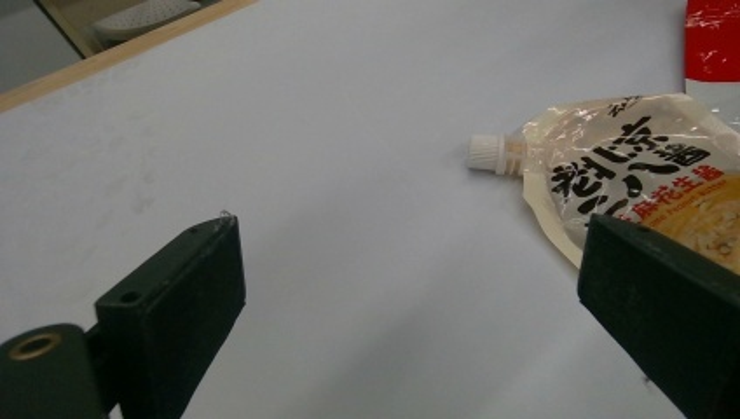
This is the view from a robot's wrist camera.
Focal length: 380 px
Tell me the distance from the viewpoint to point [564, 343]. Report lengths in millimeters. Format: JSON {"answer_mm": 143}
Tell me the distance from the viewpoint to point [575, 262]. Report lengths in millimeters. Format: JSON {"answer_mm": 161}
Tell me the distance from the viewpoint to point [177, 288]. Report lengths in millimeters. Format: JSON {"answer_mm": 67}
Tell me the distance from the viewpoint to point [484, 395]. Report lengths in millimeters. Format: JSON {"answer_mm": 137}
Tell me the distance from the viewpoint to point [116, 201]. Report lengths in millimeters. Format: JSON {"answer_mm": 224}
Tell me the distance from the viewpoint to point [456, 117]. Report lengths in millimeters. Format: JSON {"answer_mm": 226}
